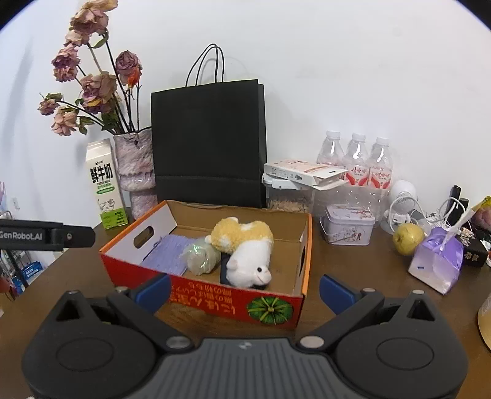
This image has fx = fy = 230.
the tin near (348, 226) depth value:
0.43 m
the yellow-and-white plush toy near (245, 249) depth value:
0.32 m
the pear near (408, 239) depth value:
0.37 m
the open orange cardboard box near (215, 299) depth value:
0.28 m
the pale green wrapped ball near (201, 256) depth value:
0.35 m
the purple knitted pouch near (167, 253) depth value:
0.42 m
